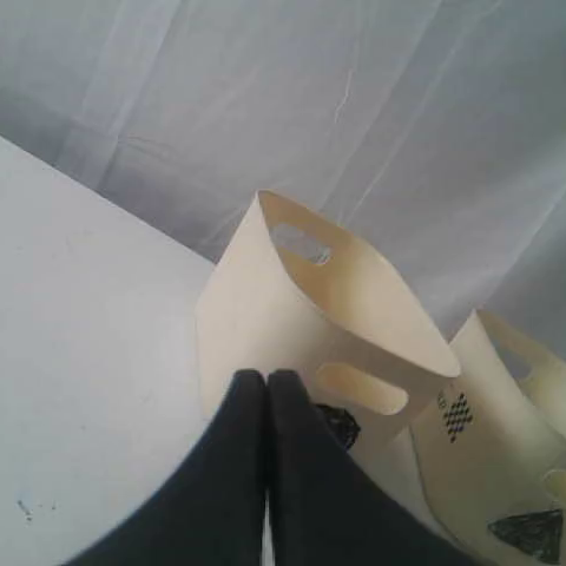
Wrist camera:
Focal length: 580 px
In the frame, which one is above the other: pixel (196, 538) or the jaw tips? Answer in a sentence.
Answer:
The jaw tips appear above pixel (196, 538) in the frame.
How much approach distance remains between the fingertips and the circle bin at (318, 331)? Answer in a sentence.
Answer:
Looking down the gripper's axis, the fingertips are behind the circle bin at (318, 331) by 9.9 in.
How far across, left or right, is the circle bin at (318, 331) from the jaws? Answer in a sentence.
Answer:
The off-center distance of the circle bin at (318, 331) from the gripper centerline is 1.6 in right.
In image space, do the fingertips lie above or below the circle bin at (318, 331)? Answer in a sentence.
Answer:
In the photo, the fingertips are below the circle bin at (318, 331).
